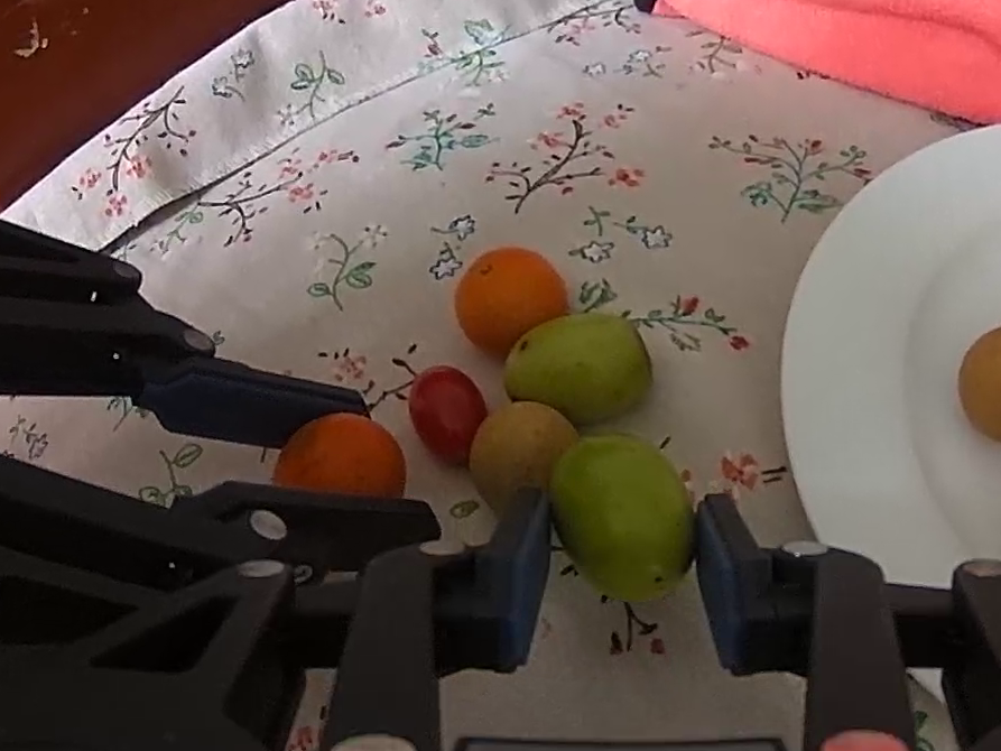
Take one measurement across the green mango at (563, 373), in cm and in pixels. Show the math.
Physical size ≈ 3.6 cm
Opposite edges: (505, 388), (647, 353)
Size in the image = sqrt((647 - 505)^2 + (388 - 353)^2) = 146 px
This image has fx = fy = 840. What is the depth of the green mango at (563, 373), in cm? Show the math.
Distance = focal length * physical size / size in the image = 840 * 3.6 / 146 = 20.7 cm
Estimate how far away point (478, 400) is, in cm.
20.7
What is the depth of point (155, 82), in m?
0.316
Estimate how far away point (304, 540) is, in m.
0.146
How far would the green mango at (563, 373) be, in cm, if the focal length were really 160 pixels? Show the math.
Distance = focal length * physical size / size in the image = 160 * 3.6 / 146 = 3.9 cm
